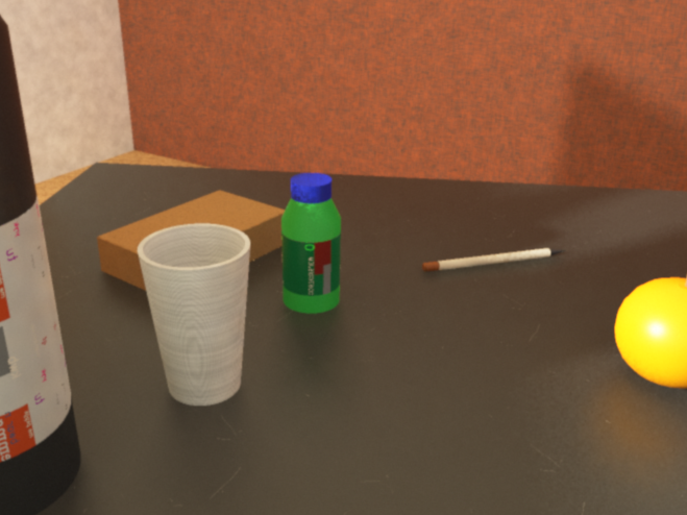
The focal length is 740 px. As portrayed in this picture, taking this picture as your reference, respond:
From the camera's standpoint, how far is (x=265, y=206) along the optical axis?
0.67 meters

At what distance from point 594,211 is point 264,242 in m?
0.35

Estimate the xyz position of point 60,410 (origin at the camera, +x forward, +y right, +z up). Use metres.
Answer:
(0.371, -0.144, -0.078)

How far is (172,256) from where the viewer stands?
45.8 cm

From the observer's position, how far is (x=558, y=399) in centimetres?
46.8

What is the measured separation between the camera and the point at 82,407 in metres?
0.45

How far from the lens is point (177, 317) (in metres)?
0.42

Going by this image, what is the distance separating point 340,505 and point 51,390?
15.7 centimetres

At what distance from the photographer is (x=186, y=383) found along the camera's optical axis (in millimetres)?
445

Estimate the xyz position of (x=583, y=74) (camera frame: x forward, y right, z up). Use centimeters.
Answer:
(268.1, 85.9, 65.7)

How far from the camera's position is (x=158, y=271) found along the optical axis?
40.7 cm

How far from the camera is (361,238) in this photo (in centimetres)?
68.8

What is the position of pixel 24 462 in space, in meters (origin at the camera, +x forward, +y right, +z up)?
(0.354, -0.155, -0.100)

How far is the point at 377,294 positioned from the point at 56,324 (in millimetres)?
282

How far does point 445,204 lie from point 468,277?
6.56 inches

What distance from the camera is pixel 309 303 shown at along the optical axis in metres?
0.56
